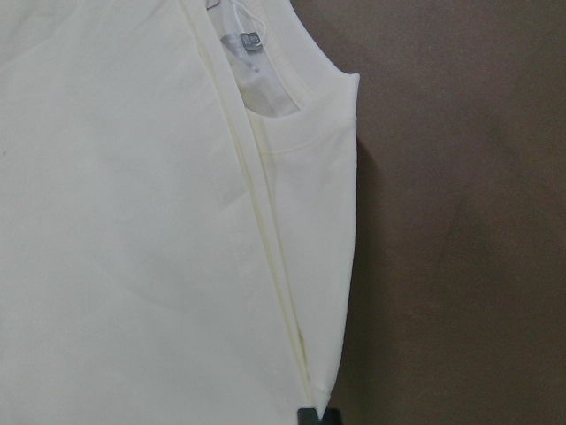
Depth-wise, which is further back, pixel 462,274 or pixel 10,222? pixel 10,222
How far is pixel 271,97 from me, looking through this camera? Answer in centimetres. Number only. 25.5
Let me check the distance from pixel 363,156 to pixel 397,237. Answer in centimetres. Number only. 5.0
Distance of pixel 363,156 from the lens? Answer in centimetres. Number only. 23.3
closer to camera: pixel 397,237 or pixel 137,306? pixel 397,237
